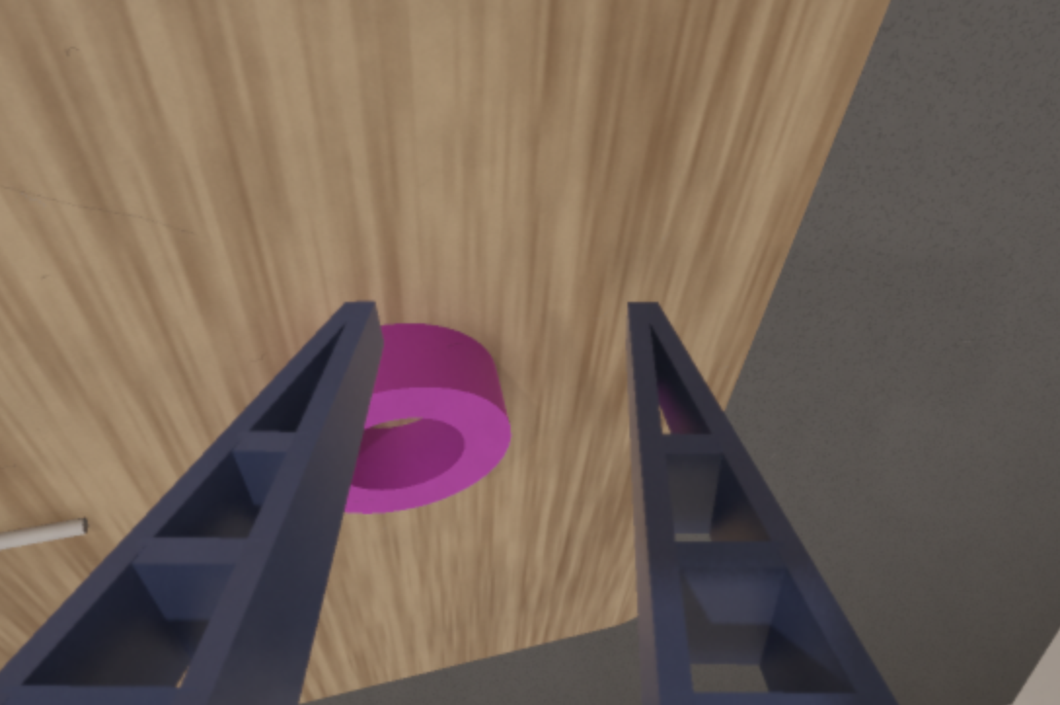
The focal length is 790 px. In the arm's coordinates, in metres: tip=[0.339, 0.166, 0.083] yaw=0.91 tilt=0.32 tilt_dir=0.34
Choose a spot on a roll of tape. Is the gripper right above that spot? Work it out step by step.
Roll of tape: pixel (429, 448)
Spot straight below the gripper: (428, 40)
Offset right in the picture ≈ -0.018 m
Offset up in the picture ≈ -0.114 m
Picture right, in the arm's axes = (cos(yaw), sin(yaw)) = (cos(0.91), sin(0.91)) = (0.614, 0.790)
Picture up, in the arm's axes = (-sin(yaw), cos(yaw)) = (-0.790, 0.614)
Move = offset right × picture right + offset up × picture up = -0.018 × (0.614, 0.790) + (-0.114) × (-0.790, 0.614) = (0.079, -0.084) m
Goal = tip + move = (0.339, 0.166) + (0.079, -0.084) = (0.418, 0.082) m
Distance to move = √(0.079² + (-0.084)²) = 0.115 m
Lined up (within 0.02 m)? 0.115 ≥ 0.02, so no
